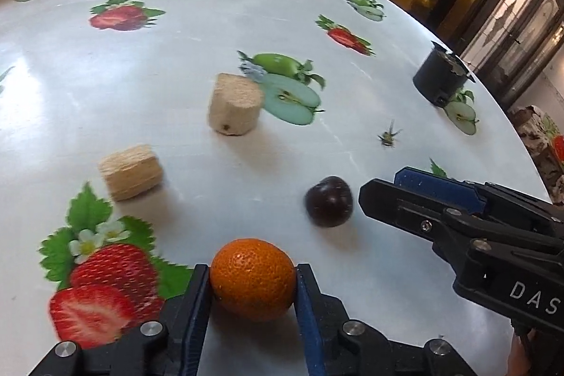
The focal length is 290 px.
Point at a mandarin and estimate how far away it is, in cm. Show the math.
Pixel: (251, 274)
Opposite edges: (212, 261), (293, 295)
Apparent size = √((293 − 212)² + (295 − 261)²) = 88 px
Physical size ≈ 3.5 cm
Depth = focal length × physical size / apparent size = 290 × 3.5 / 88 = 11.5 cm
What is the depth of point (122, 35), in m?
0.21
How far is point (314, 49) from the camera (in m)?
0.27
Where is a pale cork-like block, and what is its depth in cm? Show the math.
Pixel: (238, 98)
Opposite edges: (211, 99), (259, 112)
Apparent size = √((259 − 211)² + (112 − 99)²) = 50 px
Physical size ≈ 2.9 cm
Depth = focal length × physical size / apparent size = 290 × 2.9 / 50 = 16.8 cm
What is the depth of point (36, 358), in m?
0.09
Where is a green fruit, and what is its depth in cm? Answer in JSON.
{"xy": [285, 85], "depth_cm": 22.2}
